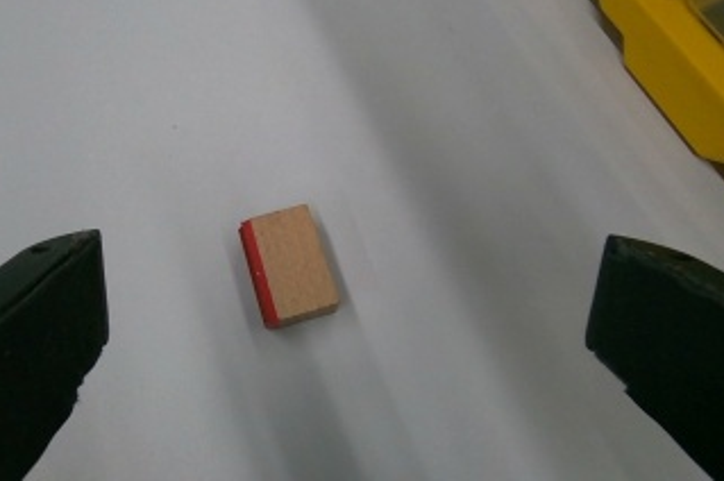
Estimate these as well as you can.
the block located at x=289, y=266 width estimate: 25 mm
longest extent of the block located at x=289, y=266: 36 mm
